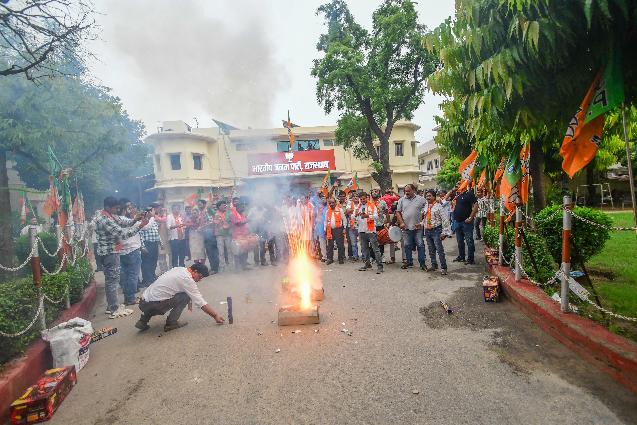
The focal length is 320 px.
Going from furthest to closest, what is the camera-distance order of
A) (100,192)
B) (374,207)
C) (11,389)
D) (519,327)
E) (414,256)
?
(100,192)
(414,256)
(374,207)
(519,327)
(11,389)

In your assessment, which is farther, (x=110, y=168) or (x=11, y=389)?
(x=110, y=168)

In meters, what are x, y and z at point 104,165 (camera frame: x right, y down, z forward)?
(-17.12, -3.72, 25.92)

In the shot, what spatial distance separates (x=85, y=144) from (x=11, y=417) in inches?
464

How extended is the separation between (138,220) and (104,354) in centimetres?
264

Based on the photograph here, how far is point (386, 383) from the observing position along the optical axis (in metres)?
3.09

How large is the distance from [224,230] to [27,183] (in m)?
19.9

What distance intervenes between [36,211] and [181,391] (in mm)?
26754

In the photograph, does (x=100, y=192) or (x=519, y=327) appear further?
(x=100, y=192)

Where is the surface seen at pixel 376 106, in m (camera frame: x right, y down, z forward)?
(2.81, -5.08, 15.62)

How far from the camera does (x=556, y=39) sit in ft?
9.33

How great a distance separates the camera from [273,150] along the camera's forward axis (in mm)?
27062

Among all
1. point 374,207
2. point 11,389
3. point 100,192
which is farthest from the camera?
point 100,192

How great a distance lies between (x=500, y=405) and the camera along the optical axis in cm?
267

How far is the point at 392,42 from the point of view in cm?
1509

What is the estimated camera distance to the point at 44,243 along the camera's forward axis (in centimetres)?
846

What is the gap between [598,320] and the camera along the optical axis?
368 cm

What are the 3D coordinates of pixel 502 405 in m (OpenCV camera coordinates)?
(1.51, 1.59, 2.67)

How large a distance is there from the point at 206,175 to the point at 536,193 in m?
23.4

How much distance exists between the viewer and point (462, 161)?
9469mm

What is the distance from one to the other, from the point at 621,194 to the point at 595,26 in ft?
73.6

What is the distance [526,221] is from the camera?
6035mm

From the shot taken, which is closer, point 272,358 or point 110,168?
point 272,358
